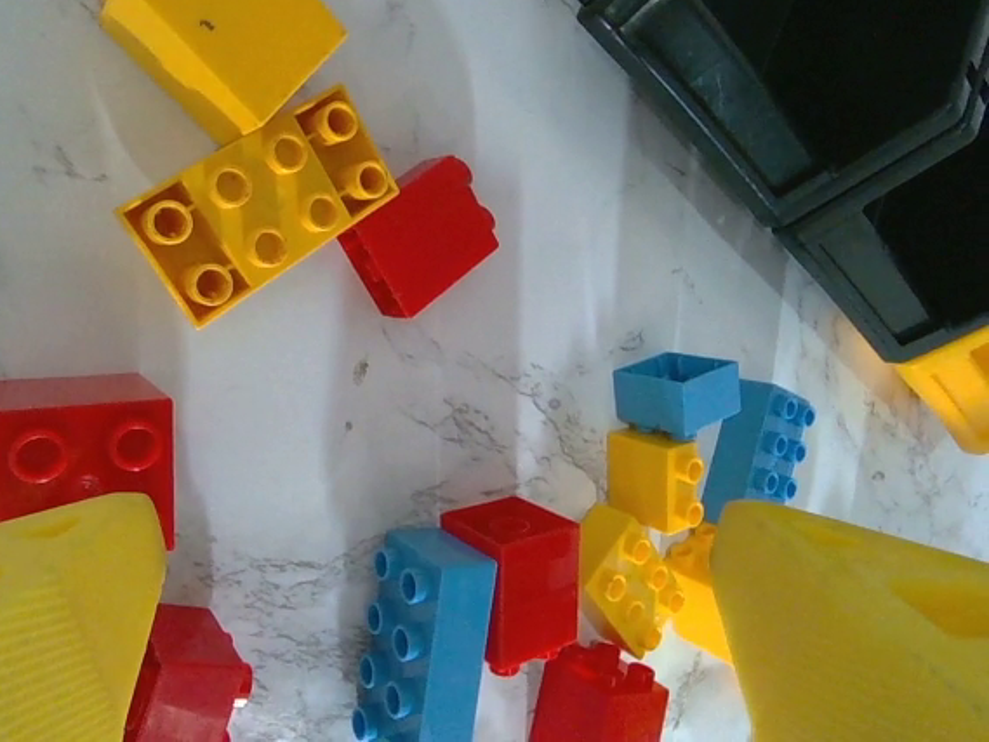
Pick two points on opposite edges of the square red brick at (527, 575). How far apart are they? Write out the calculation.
Real size ≈ 5.0 cm
Edges: (501, 498), (555, 656)
Apparent size = √((555 - 501)² + (656 - 498)²) = 167 px
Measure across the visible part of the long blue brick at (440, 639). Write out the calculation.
Real size ≈ 3.4 cm
Edges: (371, 630), (485, 646)
Apparent size = √((485 - 371)² + (646 - 630)²) = 115 px
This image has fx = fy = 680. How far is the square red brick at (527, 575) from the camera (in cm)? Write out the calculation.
Depth = focal length · real size / apparent size = 680 · 5.0 / 167 = 20.4 cm
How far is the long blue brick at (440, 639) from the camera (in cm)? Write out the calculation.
Depth = focal length · real size / apparent size = 680 · 3.4 / 115 = 20.1 cm
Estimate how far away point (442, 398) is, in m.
0.216
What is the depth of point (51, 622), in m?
0.070
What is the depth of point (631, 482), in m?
0.249
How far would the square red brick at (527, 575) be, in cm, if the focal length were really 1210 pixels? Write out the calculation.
Depth = focal length · real size / apparent size = 1210 · 5.0 / 167 = 36.2 cm
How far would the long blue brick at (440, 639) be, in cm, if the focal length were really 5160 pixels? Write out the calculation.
Depth = focal length · real size / apparent size = 5160 · 3.4 / 115 = 152.6 cm
